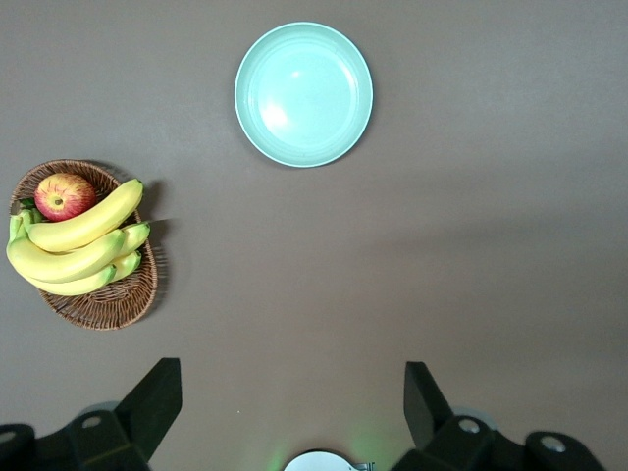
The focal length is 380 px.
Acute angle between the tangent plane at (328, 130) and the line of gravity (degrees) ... 85
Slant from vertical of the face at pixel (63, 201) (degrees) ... 81
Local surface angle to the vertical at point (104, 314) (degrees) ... 59
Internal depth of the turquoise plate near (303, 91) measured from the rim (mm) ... 19
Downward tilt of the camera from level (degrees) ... 77
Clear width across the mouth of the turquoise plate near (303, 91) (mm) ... 188
